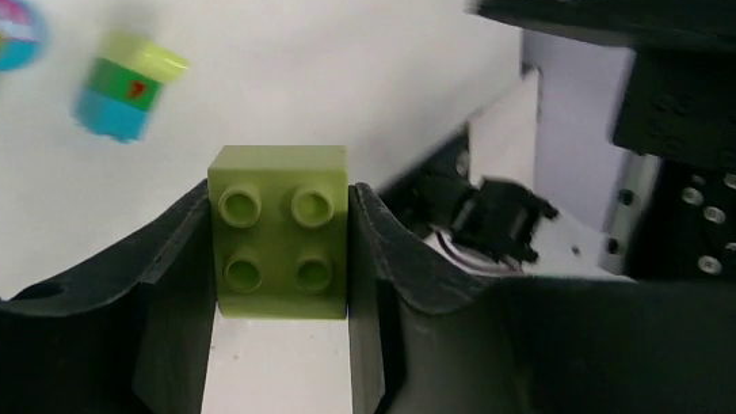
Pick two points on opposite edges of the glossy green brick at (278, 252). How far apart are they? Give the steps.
Real size ≈ 4.2 cm
Endpoints: (278, 147), (278, 316)
Size in pixels = 316 - 147 = 169 px
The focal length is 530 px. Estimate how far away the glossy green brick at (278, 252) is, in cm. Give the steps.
Depth = focal length × real size / size in pixels = 530 × 4.2 / 169 = 13.2 cm
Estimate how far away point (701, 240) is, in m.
0.18
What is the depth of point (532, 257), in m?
0.49
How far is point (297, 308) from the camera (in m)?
0.13
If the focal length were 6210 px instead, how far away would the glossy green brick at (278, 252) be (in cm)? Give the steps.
Depth = focal length × real size / size in pixels = 6210 × 4.2 / 169 = 154.3 cm
